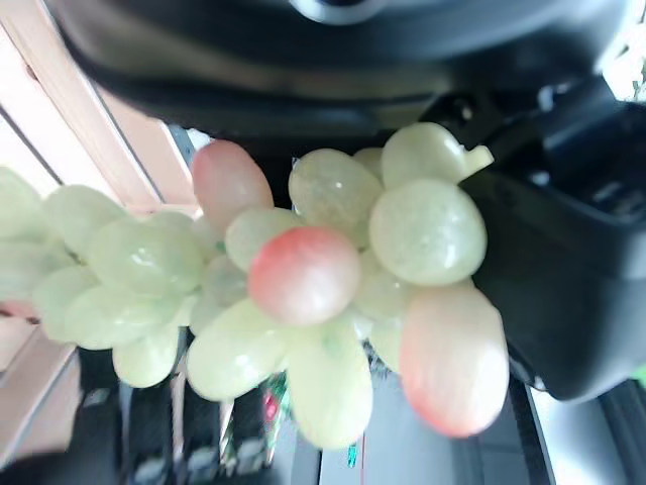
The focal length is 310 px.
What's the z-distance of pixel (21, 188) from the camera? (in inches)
3.6 inches
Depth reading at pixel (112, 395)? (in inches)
4.1 inches
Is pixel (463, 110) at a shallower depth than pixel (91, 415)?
yes
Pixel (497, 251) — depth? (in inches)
2.8 inches
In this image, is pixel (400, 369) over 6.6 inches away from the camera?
no
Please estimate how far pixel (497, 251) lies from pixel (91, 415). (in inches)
5.3 inches
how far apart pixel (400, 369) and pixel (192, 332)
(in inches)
2.5 inches
